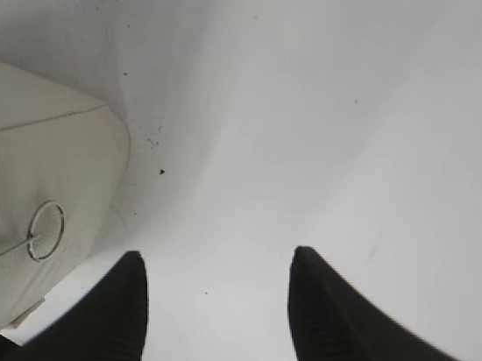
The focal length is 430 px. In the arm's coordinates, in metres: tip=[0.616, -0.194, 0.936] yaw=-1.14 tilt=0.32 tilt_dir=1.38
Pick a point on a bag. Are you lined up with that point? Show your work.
Bag: pixel (20, 158)
Spot straight below the gripper: (277, 178)
Offset right in the picture ≈ -0.108 m
Offset up in the picture ≈ 0.022 m
Picture right, in the arm's axes = (cos(yaw), sin(yaw)) = (cos(-1.14), sin(-1.14)) = (0.418, -0.909)
Picture up, in the arm's axes = (-sin(yaw), cos(yaw)) = (0.909, 0.418)
Move = offset right · picture right + offset up · picture up = -0.108 · (0.418, -0.909) + 0.022 · (0.909, 0.418) = (-0.025, 0.107) m
Goal = tip + move = (0.616, -0.194) + (-0.025, 0.107) = (0.591, -0.087) m
Distance to move = √((-0.025)² + 0.107²) = 0.110 m
Lined up (within 0.02 m)? 0.110 ≥ 0.02, so no
